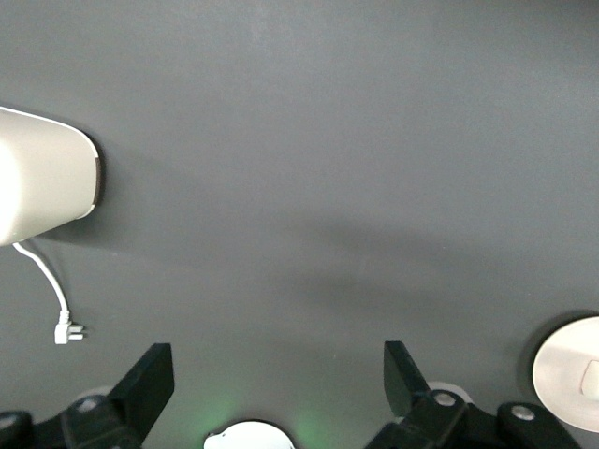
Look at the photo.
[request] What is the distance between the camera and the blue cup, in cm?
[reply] This image doesn't seem to have a blue cup in it.
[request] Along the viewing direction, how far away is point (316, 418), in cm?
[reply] 64.4 cm
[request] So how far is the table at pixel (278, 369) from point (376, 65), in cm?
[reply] 49.6 cm
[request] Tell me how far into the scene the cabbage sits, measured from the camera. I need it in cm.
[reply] I don't see any cabbage in this image.
